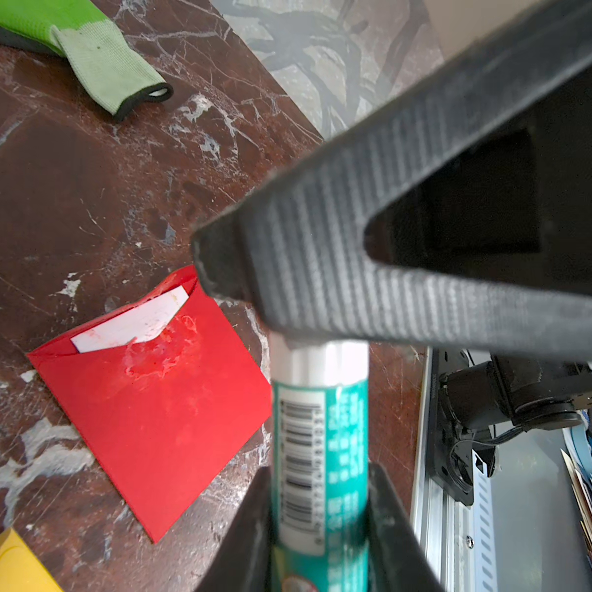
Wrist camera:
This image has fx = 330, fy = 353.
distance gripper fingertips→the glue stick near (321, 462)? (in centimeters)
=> 3.8 centimeters
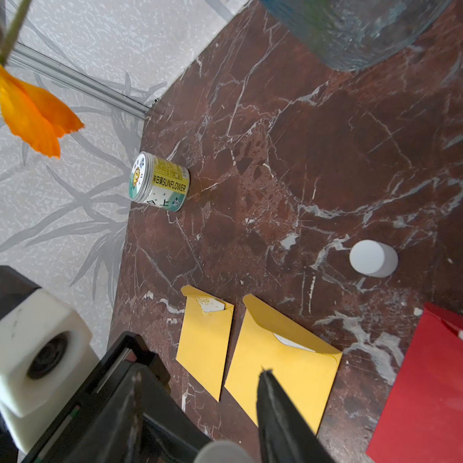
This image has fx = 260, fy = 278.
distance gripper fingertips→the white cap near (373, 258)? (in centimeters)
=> 15.7 centimeters
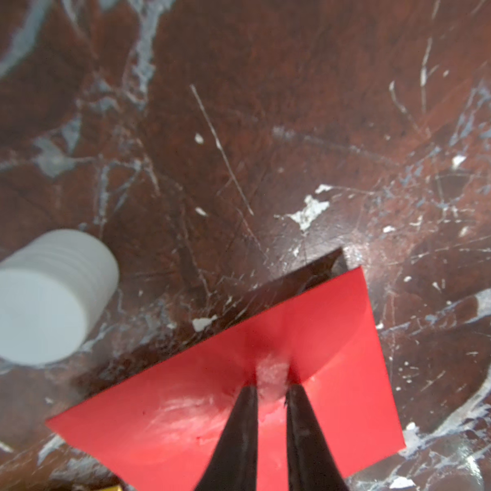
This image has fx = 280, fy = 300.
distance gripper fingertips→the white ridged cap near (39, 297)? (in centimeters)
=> 7.4 centimeters
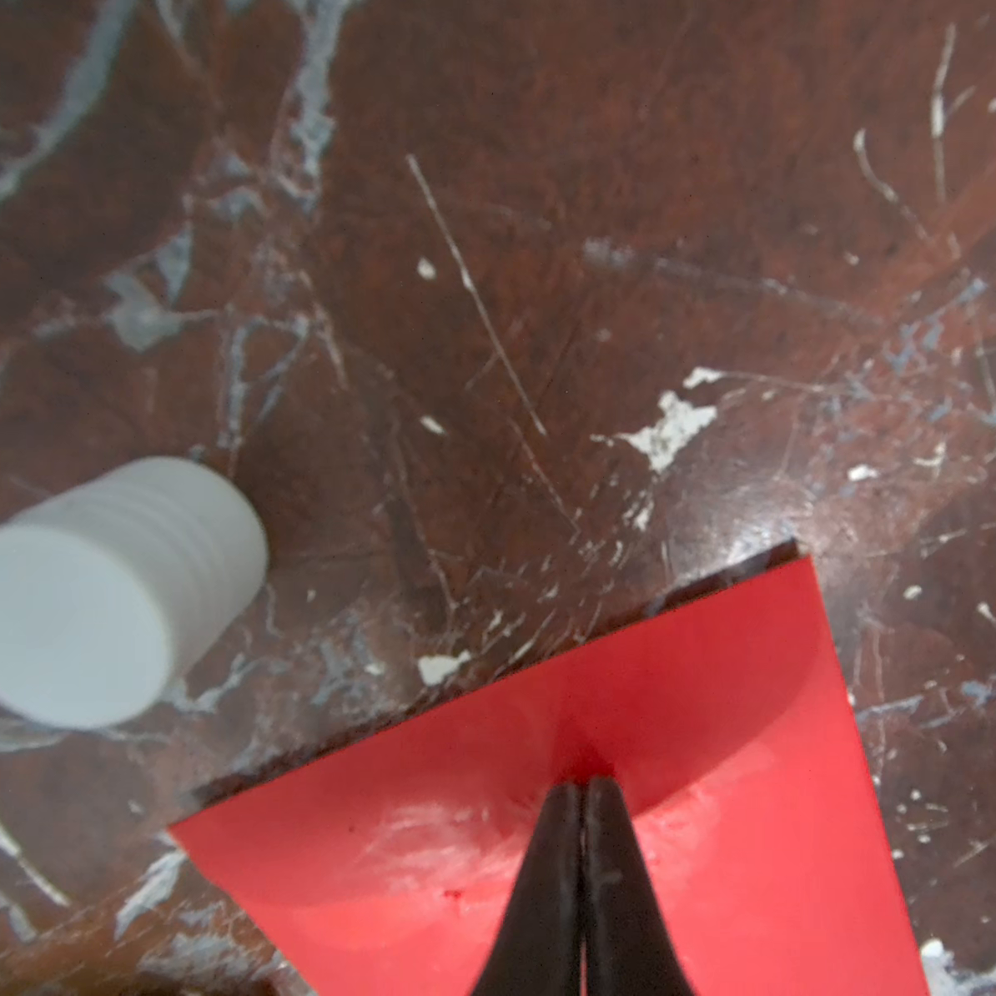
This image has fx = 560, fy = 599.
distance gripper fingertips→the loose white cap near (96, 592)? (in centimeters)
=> 7.5 centimeters
